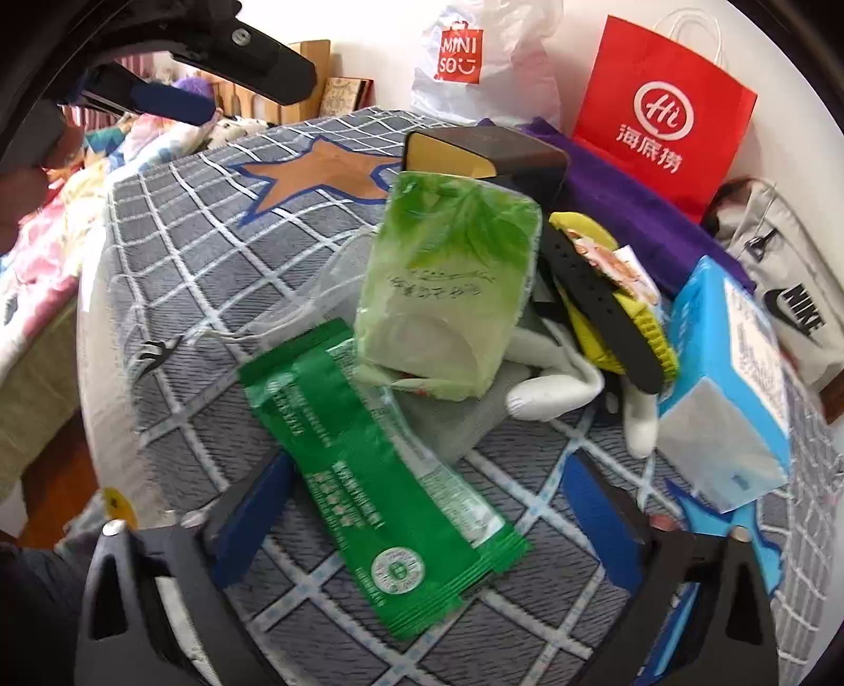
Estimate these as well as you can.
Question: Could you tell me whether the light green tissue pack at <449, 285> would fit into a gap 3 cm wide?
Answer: no

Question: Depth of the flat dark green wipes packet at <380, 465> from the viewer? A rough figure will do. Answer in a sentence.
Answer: In camera coordinates, the flat dark green wipes packet at <380, 465> has a depth of 11 cm.

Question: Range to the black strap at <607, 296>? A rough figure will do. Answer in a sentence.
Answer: Along the camera's viewing axis, the black strap at <607, 296> is 12 cm out.

